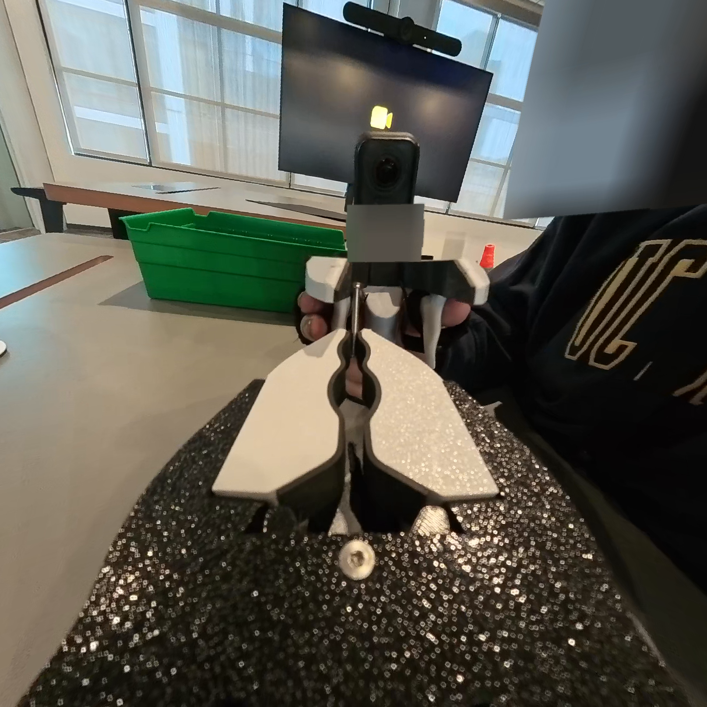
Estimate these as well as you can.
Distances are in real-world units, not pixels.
The direct distance between point column 42, row 452 and point column 224, row 74 works out to 4.273m.
In this photo, of point column 400, row 358 and point column 428, row 456, the more distant one is point column 400, row 358.
Judging by eye, point column 329, row 418 is 0.082m from the camera.
From point column 158, row 461 to point column 400, row 358 it is 0.182m.
The range from the camera to point column 56, row 483 is 0.171m.
Depth comparison of point column 224, row 74 and point column 42, row 452: the farther is point column 224, row 74.
Along the camera's viewing axis, point column 158, row 461 is 0.194m out.
Point column 428, row 456 and point column 56, row 483 sit about 0.219m from each other.
